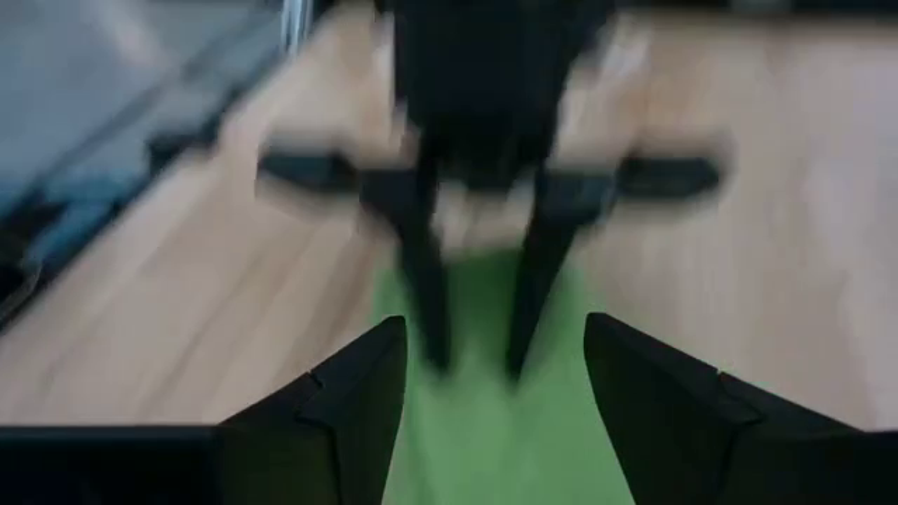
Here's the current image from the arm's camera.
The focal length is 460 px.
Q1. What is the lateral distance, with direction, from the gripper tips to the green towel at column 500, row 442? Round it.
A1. 1 cm to the right, more or less.

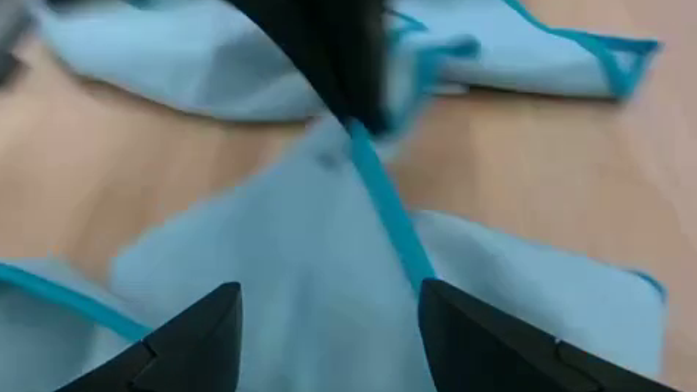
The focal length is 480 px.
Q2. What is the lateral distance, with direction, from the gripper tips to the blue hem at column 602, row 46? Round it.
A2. 14 cm to the right, more or less.

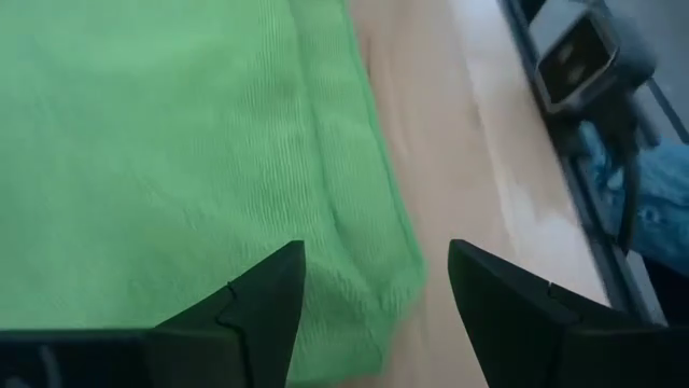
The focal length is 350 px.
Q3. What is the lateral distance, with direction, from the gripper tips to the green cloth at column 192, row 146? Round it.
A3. 8 cm to the left, more or less.

